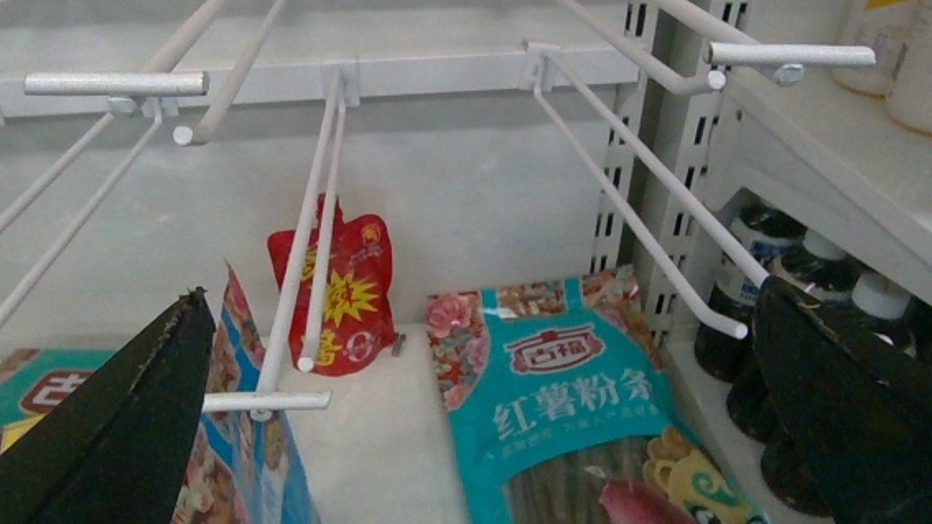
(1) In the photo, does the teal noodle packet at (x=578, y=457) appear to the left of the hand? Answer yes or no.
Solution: No.
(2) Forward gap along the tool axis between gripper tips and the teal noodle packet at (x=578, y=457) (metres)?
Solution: 0.218 m from the fingertips.
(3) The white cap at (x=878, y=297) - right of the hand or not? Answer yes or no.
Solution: Yes.
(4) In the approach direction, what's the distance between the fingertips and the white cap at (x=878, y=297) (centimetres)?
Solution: Approx. 25.3 cm.
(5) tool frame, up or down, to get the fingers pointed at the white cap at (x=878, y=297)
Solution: Move down.
